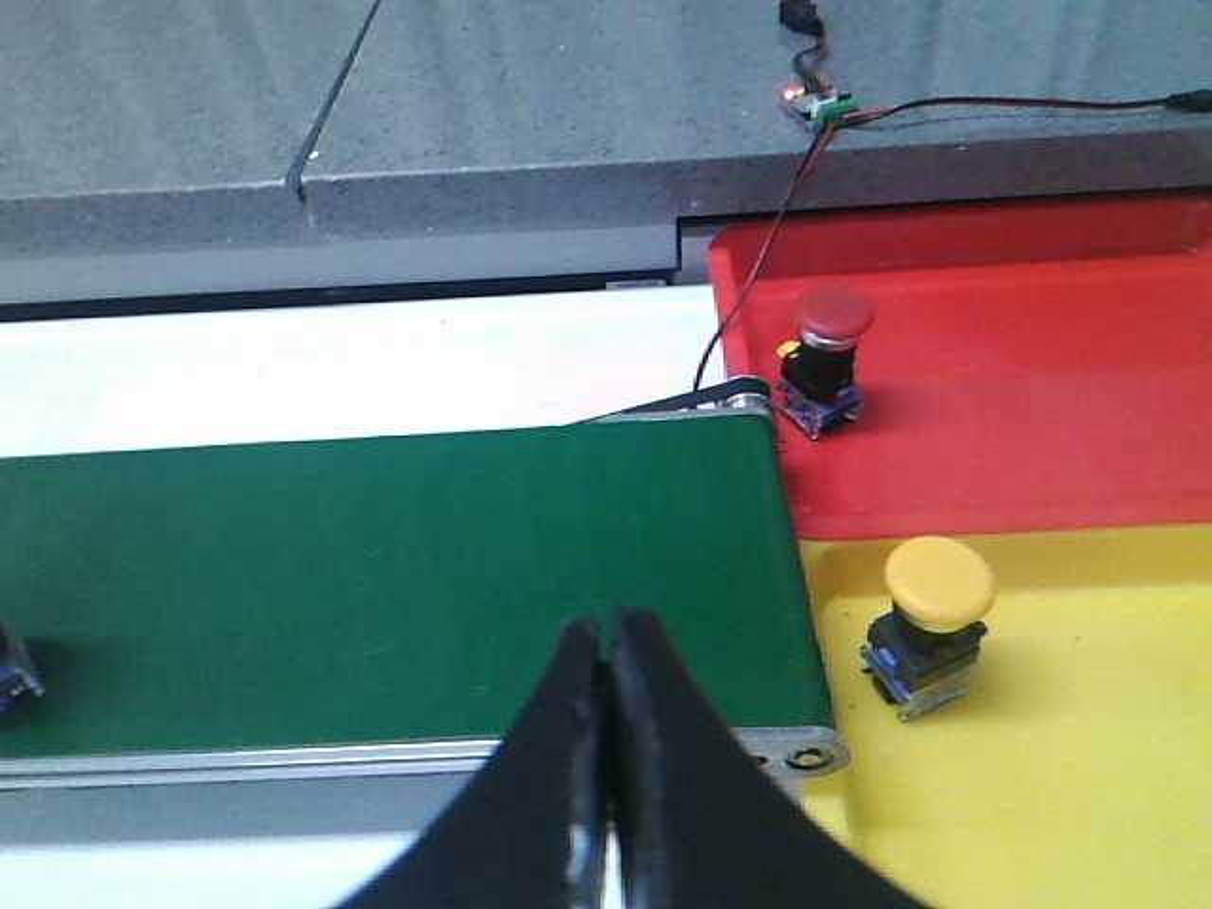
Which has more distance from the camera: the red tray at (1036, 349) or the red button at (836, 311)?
the red tray
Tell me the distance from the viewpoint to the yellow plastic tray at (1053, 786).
355 millimeters
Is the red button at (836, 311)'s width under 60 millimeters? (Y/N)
Y
